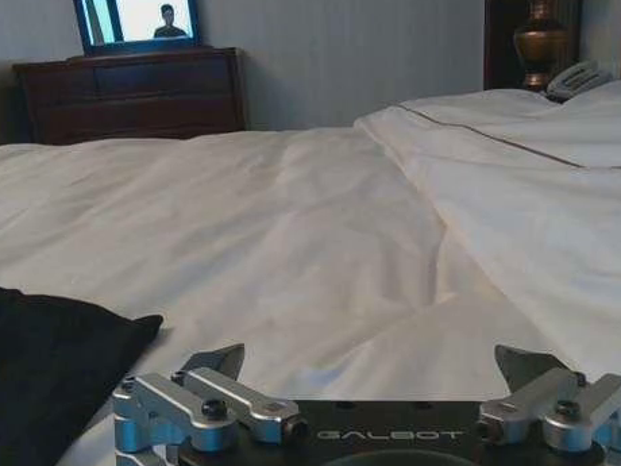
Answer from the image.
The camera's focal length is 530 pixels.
Depth estimate for pixel 361,49, please. Give it in inches.
Answer:
About 132.2 inches
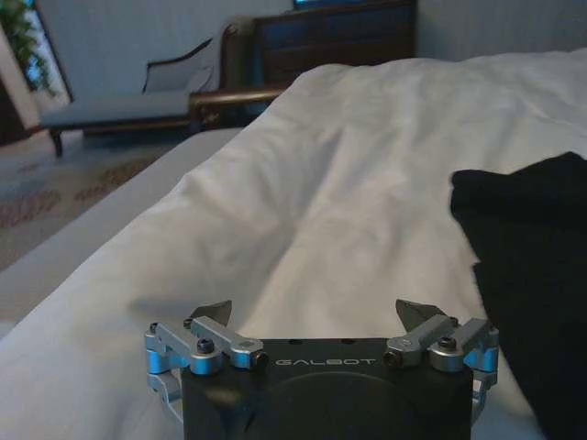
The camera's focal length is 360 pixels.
Depth estimate for pixel 519,30, please. Give it in inches.
Answer:
About 110.6 inches
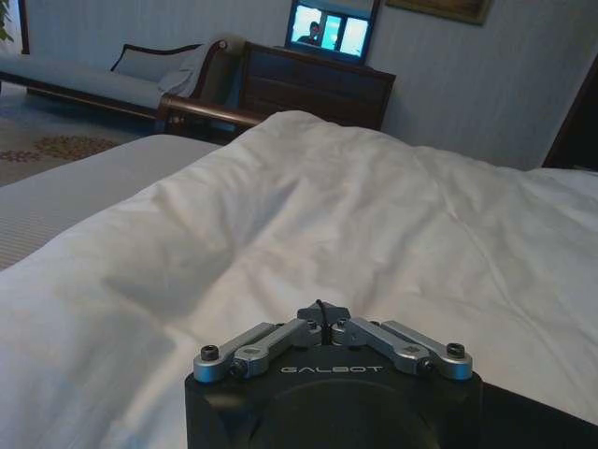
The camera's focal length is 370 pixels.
Depth estimate for pixel 106,195, please. Give it in inches.
Answer:
About 33.5 inches
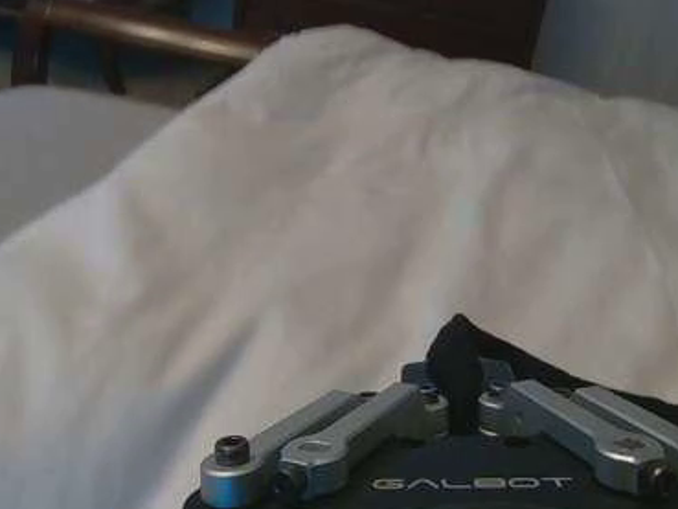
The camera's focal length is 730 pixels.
Depth estimate for pixel 13,124, please. Give it in inches.
Answer:
About 44.4 inches
